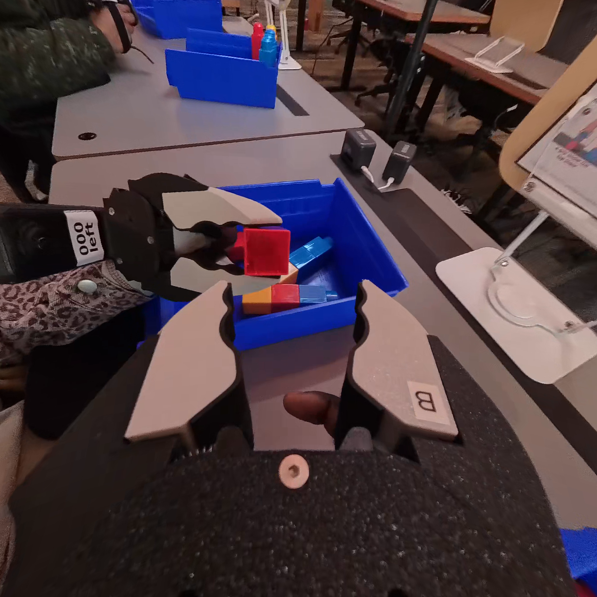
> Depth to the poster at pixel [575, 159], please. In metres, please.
Approx. 0.283 metres.
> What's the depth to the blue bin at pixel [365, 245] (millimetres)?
Approx. 345 millimetres.
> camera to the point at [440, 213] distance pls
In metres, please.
Approx. 0.531 metres.
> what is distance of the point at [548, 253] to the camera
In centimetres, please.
Approx. 157.4 centimetres.
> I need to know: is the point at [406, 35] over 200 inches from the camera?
No.
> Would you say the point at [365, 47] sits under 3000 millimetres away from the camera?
No.
